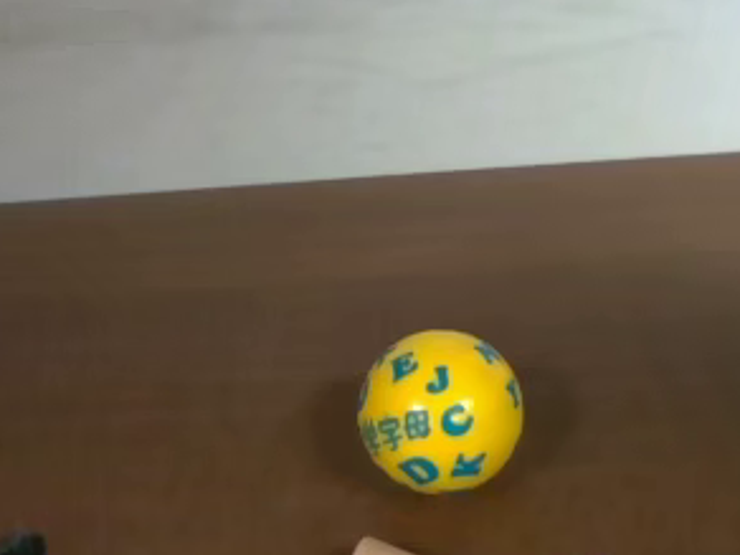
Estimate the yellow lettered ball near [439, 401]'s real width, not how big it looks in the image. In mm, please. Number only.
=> 61
